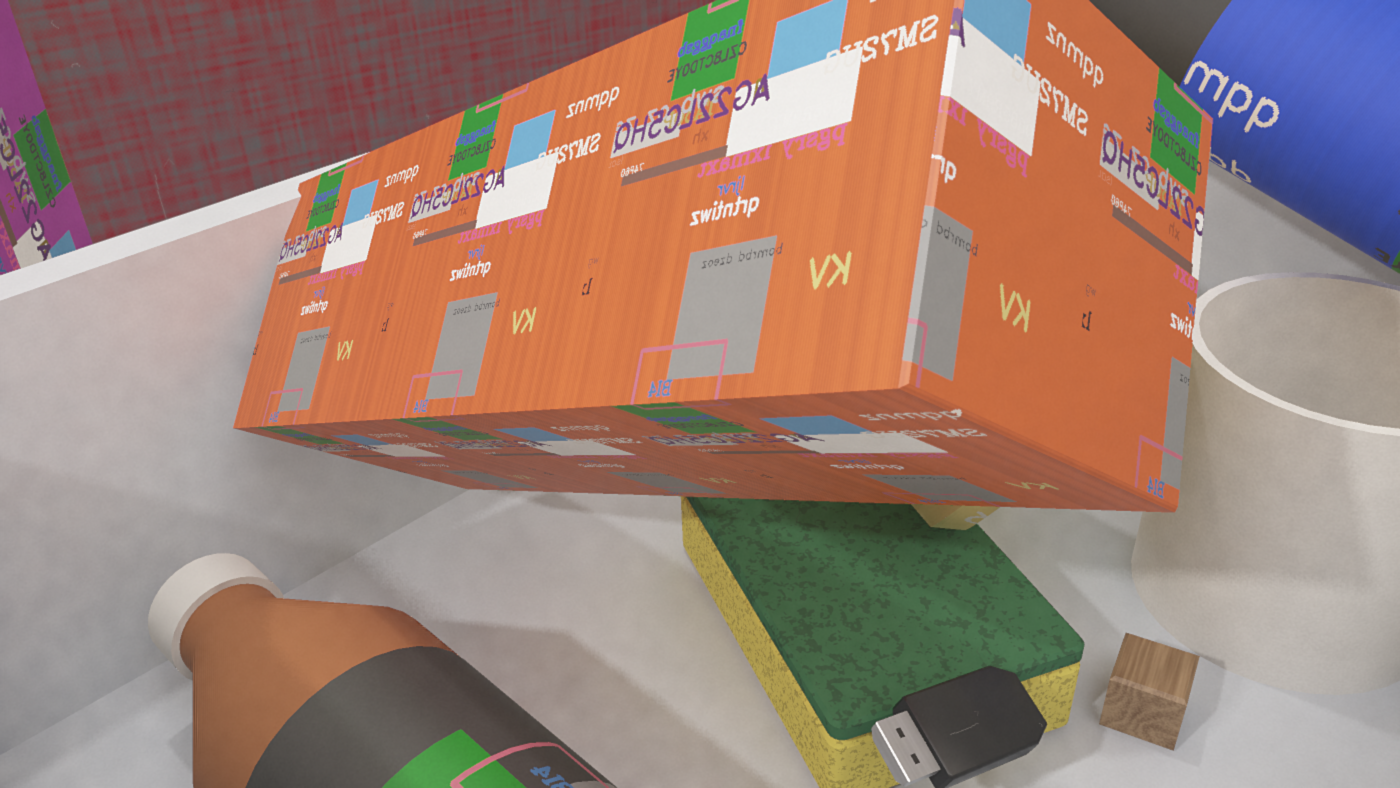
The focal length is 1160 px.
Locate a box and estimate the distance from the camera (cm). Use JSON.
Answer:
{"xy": [768, 269], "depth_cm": 15.8}

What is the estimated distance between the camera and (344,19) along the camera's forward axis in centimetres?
77.6

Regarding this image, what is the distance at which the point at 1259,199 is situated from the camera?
0.380 m

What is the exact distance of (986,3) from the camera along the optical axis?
150mm

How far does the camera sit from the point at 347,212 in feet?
0.907

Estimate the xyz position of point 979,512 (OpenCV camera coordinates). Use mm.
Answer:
(68, 29, 281)

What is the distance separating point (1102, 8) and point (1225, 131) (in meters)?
0.048

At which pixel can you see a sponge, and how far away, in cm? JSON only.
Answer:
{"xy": [870, 617], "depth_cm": 29.1}

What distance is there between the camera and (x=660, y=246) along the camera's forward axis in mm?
178

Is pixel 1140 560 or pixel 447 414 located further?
pixel 1140 560

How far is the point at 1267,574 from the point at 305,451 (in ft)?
0.857

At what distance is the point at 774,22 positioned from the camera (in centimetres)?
17.3

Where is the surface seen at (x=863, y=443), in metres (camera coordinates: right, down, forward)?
(0.024, 0.007, 0.170)

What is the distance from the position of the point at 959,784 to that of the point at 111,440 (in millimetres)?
227

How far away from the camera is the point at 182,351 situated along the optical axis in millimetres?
295

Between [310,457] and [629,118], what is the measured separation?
0.607 ft

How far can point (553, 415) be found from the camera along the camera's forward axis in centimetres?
19.3

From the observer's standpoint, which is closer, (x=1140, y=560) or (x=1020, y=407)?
(x=1020, y=407)

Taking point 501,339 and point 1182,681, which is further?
point 1182,681
